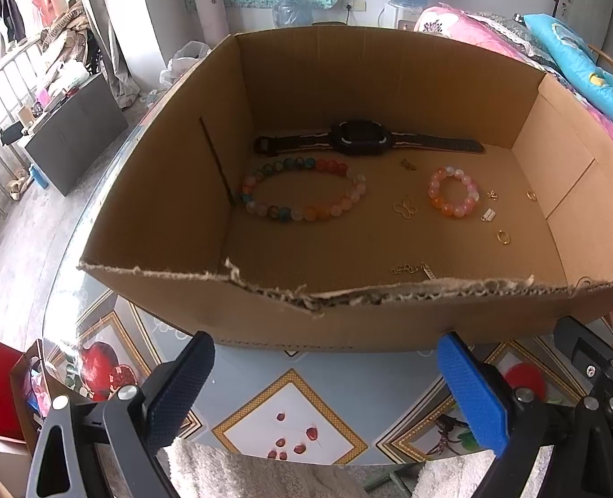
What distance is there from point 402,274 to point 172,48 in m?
1.95

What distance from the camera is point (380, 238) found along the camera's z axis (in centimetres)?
19.4

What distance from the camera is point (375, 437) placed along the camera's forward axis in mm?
129

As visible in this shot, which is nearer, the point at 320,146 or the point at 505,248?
the point at 505,248

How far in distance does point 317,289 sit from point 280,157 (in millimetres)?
133

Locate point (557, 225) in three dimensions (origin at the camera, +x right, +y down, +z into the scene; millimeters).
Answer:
(231, -26, 177)

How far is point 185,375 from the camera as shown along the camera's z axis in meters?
0.08

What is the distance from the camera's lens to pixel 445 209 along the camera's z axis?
7.76 inches

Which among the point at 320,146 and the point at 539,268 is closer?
the point at 539,268

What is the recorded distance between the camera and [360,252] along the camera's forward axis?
7.48 inches

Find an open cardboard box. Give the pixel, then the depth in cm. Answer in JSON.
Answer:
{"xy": [179, 210], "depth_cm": 13.5}

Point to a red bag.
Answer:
(1,389)

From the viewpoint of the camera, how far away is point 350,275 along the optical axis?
182 mm

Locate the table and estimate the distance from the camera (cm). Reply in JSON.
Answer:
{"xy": [296, 407], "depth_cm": 14.2}

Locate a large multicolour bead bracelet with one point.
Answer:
(300, 189)

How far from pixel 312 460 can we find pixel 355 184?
0.658 feet

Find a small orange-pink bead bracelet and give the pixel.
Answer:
[453,192]

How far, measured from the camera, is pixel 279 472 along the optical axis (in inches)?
7.83

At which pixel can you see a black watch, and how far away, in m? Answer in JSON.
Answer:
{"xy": [359, 138], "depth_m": 0.233}

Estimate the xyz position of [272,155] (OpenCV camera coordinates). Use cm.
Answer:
(-3.2, -8.7, 24.5)

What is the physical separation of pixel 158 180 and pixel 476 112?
283 mm

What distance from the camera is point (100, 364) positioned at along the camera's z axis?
0.516 feet
